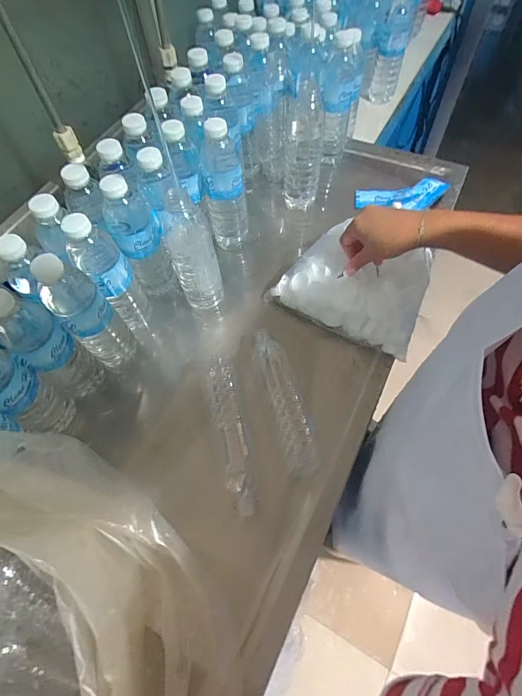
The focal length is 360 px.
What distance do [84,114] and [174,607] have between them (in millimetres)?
801

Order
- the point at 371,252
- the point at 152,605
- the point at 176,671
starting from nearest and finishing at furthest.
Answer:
1. the point at 176,671
2. the point at 152,605
3. the point at 371,252

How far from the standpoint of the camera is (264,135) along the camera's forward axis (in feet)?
2.286

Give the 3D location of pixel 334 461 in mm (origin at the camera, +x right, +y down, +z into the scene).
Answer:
(96, 150, 482)

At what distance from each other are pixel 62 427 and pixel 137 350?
152 mm

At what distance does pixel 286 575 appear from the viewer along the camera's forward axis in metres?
0.431

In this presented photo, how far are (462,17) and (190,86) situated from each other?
115.5cm

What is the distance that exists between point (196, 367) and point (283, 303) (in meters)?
0.171

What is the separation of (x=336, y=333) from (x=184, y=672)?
0.443 meters

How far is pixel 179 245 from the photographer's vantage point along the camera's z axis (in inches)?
18.98

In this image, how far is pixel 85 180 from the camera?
46.6cm

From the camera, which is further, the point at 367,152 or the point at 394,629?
the point at 394,629

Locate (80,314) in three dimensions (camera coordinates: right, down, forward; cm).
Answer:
(-21.6, -4.1, 43.6)

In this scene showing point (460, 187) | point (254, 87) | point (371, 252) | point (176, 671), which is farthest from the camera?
point (460, 187)

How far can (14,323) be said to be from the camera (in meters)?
0.395

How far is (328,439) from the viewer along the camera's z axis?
49.3cm

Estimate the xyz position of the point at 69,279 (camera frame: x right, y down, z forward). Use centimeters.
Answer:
(-21.6, -7.7, 41.2)

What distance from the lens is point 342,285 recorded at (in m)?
0.537

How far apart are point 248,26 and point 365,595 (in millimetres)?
1471

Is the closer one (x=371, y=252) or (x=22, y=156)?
(x=371, y=252)

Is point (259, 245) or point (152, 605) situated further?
point (259, 245)

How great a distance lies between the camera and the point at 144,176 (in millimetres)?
521

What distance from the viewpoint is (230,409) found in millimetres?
458
